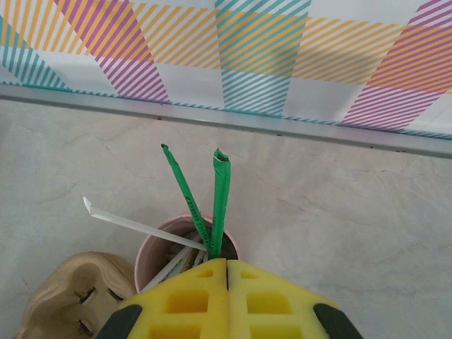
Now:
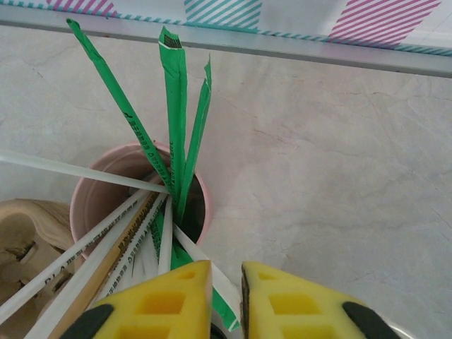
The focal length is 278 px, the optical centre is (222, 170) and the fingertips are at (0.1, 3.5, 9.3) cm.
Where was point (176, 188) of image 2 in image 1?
[214, 249]
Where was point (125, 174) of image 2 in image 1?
[175, 233]
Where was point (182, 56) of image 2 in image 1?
[228, 166]
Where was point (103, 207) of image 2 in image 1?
[155, 261]
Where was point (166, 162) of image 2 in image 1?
[209, 229]
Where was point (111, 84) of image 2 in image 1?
[180, 179]
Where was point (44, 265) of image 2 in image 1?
[101, 309]
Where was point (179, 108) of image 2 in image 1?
[223, 196]
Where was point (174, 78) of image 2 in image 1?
[221, 176]
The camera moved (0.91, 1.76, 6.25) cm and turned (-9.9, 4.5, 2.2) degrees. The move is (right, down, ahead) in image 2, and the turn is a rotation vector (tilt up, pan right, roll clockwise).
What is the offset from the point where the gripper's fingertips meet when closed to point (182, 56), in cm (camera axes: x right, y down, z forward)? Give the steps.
Same point in image 1: (228, 166)
Lens distortion: small
Corrected for the turn = (228, 166) rotated by (9.9, -4.5, -2.2) degrees = (205, 117)
Disparity in y = 117 - 56 = 61 px
Pixels from centre = 117 - 170 = -53 px
Depth = (focal length * move down - pixels from centre * move ahead) / disparity = (278 * 1.76 - (-53) * 6.25) / 61 = (489.28 - (-331.25)) / 61 = 820.53 / 61 = 13.5 cm
Right of the camera = (x - centre x) * depth / focal length = (182 - 222) * 13.5 / 278 = -1.9 cm
Down from the camera = (y - centre y) * depth / focal length = (56 - 170) * 13.5 / 278 = -5.5 cm
From the fingertips = (right, down, depth) - fingertips = (-1.9, -5.5, 13.5) - (0.1, 3.5, 9.3) = (-2.0, -9.0, 4.2) cm
Is that point where the fingertips would close? no
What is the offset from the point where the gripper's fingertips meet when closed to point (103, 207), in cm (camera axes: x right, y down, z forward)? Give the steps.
Same point in image 1: (155, 261)
Lens distortion: small
Corrected for the turn = (155, 261) rotated by (9.9, -4.5, -2.2) degrees = (137, 214)
Disparity in x = 137 - 103 = 34 px
Pixels from centre = 137 - 222 = -85 px
Depth = (focal length * move right - pixels from centre * move ahead) / disparity = (278 * 0.91 - (-85) * 6.25) / 34 = (252.98 - (-531.25)) / 34 = 784.23 / 34 = 23.1 cm
Right of the camera = (x - centre x) * depth / focal length = (103 - 222) * 23.1 / 278 = -9.9 cm
Down from the camera = (y - centre y) * depth / focal length = (207 - 170) * 23.1 / 278 = 3.1 cm
From the fingertips = (right, down, depth) - fingertips = (-9.9, 3.1, 23.1) - (0.1, 3.5, 9.3) = (-10.0, -0.4, 13.8) cm
Is that point where the fingertips would close? no
